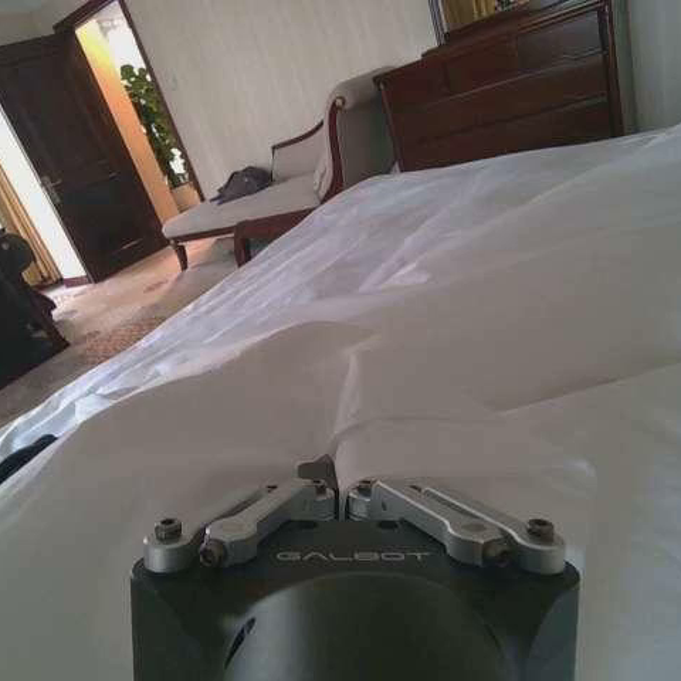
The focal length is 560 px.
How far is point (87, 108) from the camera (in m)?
4.805
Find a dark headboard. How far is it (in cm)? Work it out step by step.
Location: (522, 78)
Edge pixels: (384, 100), (615, 62)
Span in the image = sqrt((615 - 384)^2 + (100 - 62)^2) = 234 px
Physical span: about 110.4 cm
Depth = focal length * physical span / span in the image = 560 * 110.4 / 234 = 264.2 cm
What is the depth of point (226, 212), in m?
3.811
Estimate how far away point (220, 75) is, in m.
4.029
